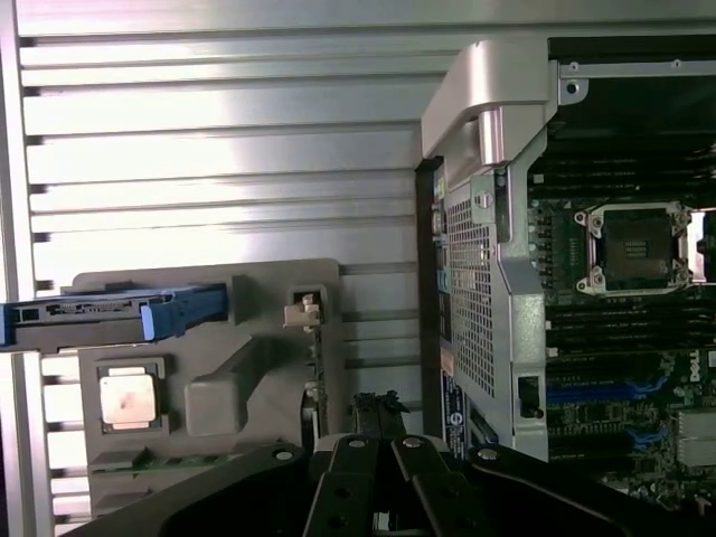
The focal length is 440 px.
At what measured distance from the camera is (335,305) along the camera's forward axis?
0.37 m

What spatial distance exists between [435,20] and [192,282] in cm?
29.8

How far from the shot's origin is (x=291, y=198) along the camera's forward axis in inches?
14.55

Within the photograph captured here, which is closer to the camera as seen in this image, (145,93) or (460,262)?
(460,262)

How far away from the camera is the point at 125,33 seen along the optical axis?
0.36 m

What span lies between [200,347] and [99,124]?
20.4 cm

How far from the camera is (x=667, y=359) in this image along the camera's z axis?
36.3 cm

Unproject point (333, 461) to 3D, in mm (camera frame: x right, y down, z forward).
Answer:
(-5, 42, 99)

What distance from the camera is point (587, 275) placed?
0.36m

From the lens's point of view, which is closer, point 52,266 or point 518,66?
point 518,66

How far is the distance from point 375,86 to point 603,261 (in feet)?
0.78

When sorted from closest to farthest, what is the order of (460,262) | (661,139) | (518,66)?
(518,66), (460,262), (661,139)

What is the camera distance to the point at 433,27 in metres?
0.37

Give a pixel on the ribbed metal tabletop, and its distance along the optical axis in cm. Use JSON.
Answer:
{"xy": [224, 123], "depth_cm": 36.6}

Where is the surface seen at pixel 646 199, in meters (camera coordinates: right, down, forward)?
(0.236, -0.061, 0.357)

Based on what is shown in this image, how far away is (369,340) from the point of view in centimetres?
37.5

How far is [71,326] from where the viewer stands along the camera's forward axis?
212 mm

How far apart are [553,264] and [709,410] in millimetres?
182
